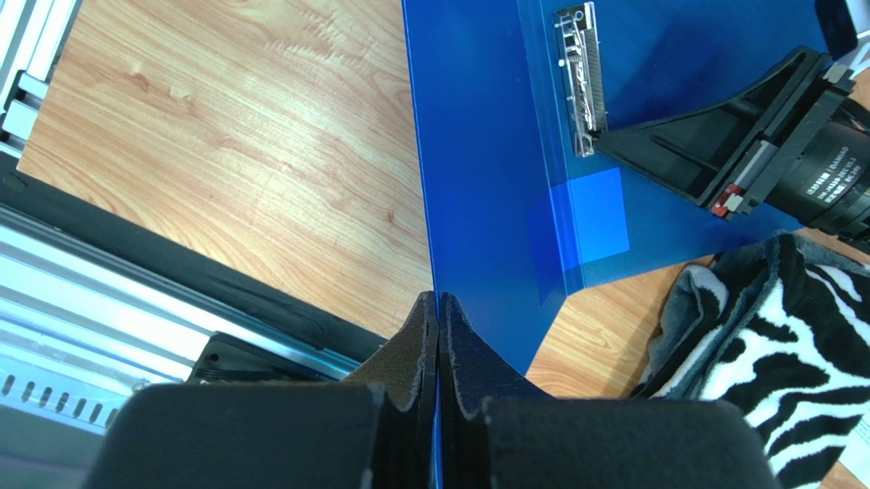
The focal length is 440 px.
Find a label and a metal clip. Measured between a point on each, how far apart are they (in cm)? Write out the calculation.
Label: pixel (834, 177), depth ≈ 24.2 cm
Metal clip: pixel (581, 62), depth ≈ 29.8 cm
Difference in the image plane ≈ 15.1 cm
Depth difference = 29.8 - 24.2 = 5.6 cm
Distance = √(difference in the image plane² + depth difference²) = √(15.1² + 5.6²) = 16.1 cm
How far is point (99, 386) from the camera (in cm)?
32.1
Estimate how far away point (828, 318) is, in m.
0.352
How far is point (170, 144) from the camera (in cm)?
28.2
